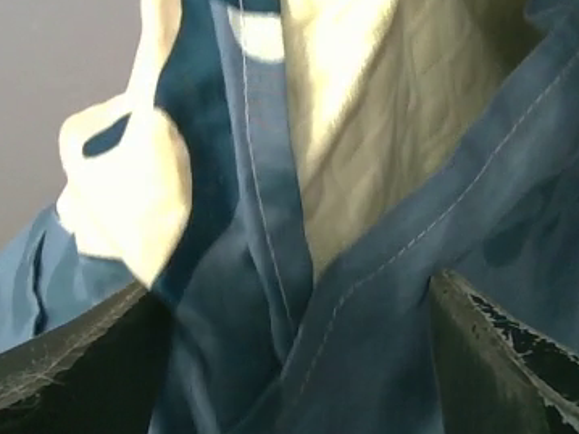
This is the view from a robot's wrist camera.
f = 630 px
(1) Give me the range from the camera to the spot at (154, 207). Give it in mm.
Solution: 131 mm
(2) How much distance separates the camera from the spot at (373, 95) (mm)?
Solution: 141 mm
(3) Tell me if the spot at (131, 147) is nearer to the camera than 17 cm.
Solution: yep
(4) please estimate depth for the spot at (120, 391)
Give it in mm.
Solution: 113 mm
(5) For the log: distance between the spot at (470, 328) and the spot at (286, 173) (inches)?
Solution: 1.9 in
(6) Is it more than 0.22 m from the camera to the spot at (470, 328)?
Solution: nope
